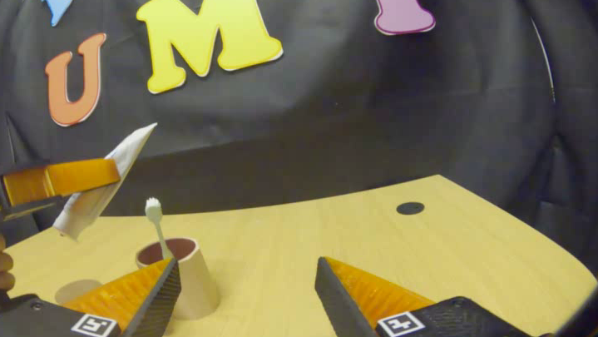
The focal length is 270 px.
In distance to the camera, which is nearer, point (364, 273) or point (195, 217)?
point (364, 273)

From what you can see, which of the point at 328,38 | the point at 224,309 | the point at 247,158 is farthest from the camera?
the point at 247,158

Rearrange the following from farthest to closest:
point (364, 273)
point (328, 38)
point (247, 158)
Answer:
point (247, 158), point (328, 38), point (364, 273)

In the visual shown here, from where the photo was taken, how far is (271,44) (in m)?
0.518

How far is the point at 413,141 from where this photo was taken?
1.857 ft

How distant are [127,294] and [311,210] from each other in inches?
19.23

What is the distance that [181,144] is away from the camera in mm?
582

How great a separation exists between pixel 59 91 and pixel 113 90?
11.04 inches

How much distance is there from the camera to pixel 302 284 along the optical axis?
32.7 cm

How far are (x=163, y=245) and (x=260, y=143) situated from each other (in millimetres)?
354

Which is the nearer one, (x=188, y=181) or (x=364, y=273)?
(x=364, y=273)

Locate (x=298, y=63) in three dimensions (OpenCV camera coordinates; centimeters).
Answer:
(0.6, -24.7, 51.9)

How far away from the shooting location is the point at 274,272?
36.4 centimetres

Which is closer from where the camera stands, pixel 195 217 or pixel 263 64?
pixel 263 64

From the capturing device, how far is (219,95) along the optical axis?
557mm

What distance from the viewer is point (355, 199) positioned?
582mm

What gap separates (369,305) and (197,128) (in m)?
0.571

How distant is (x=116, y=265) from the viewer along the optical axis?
382 mm

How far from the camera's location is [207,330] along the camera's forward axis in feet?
0.805

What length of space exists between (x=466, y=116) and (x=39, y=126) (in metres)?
1.318

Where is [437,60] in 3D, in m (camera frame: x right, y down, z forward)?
(0.321, -0.256, 0.487)

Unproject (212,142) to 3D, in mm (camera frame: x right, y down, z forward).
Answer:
(-195, -66, 577)

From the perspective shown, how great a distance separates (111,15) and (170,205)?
2.292 ft
